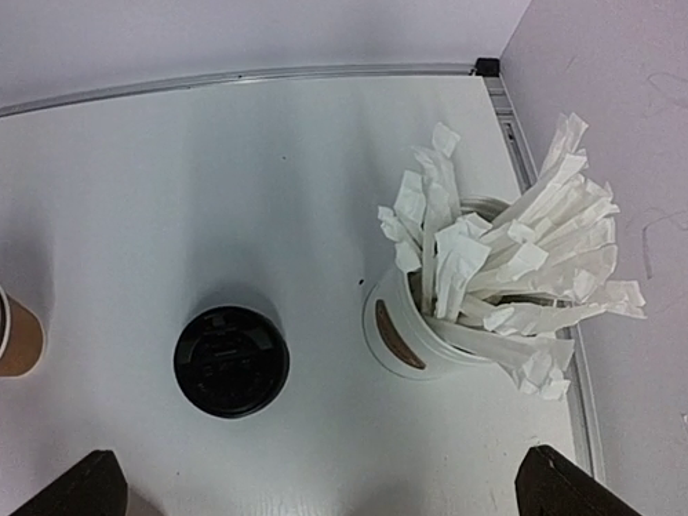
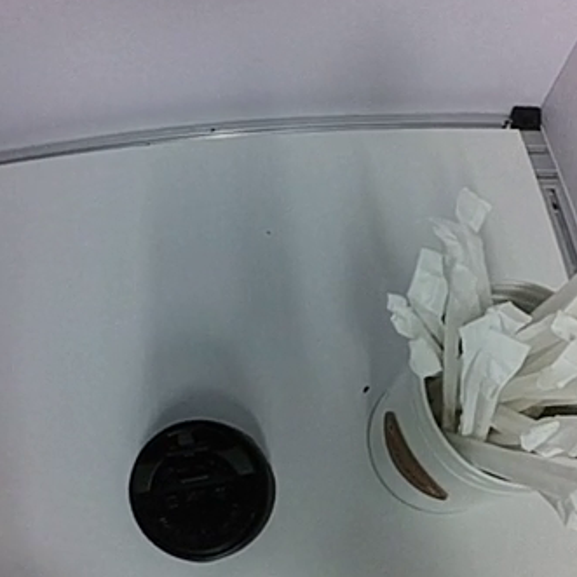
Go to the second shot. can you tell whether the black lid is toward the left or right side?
Left.
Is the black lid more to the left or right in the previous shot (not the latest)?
Left.
